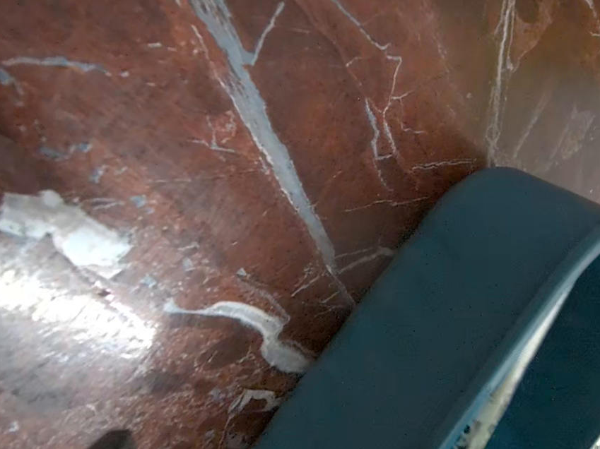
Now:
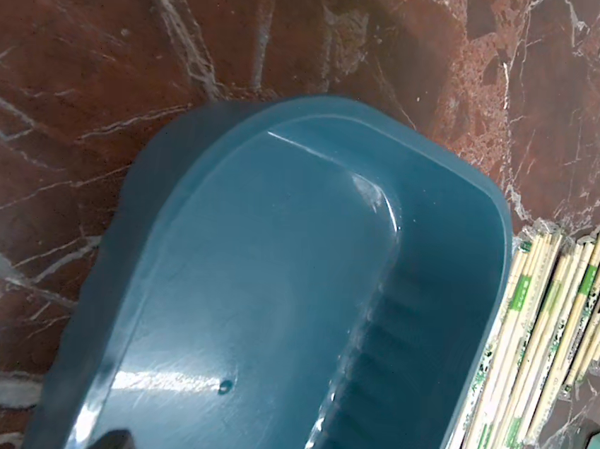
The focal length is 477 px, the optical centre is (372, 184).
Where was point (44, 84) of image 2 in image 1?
[414, 122]
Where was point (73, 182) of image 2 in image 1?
[392, 201]
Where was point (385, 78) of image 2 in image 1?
[581, 168]
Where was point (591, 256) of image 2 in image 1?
out of view
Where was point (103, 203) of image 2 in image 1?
[399, 223]
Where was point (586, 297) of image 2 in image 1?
out of view
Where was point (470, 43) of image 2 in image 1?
out of view
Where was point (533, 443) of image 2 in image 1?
out of view
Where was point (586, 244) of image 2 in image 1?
out of view
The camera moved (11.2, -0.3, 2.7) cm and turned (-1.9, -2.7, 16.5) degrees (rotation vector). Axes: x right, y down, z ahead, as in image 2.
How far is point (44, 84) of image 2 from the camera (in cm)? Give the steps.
In image 1: (414, 122)
Lens distortion: small, but non-square pixels can throw off triangulation
Estimated depth ≈ 14.0 cm
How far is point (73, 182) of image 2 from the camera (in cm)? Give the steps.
In image 1: (392, 201)
Lens distortion: small
Without the rotation = (392, 201) rotated by (1.9, 2.7, -16.5) degrees = (416, 176)
Shift in x = 416 - 73 = 343 px
Pixels from centre = 416 - 372 = 44 px
Depth = (focal length × move right - pixels from centre × move ahead) / shift = (477 × 11.2 - 44 × 2.7) / 343 = (5342.4 - 118.8) / 343 = 5223.6 / 343 = 15.2 cm
